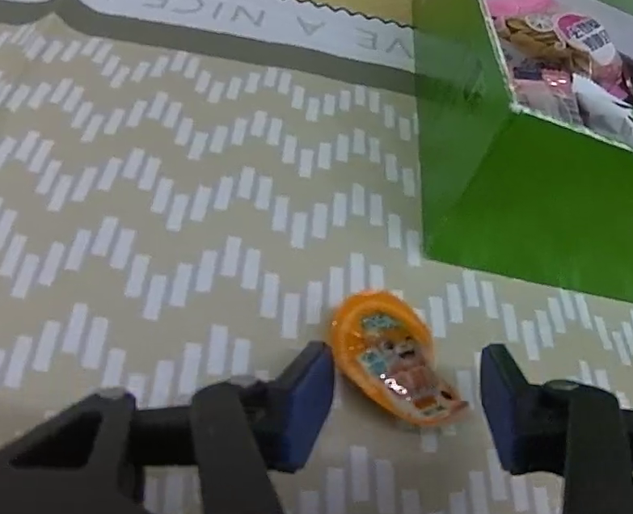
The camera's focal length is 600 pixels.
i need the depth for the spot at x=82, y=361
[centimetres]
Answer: 15.4 cm, roughly.
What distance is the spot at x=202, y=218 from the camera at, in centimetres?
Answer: Somewhere near 19.5 cm.
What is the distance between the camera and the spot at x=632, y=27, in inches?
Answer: About 12.8 in from the camera.
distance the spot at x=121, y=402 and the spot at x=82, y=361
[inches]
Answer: I'd say 2.6 in.
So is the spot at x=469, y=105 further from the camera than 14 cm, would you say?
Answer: Yes.
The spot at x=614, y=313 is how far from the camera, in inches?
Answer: I'd say 8.4 in.
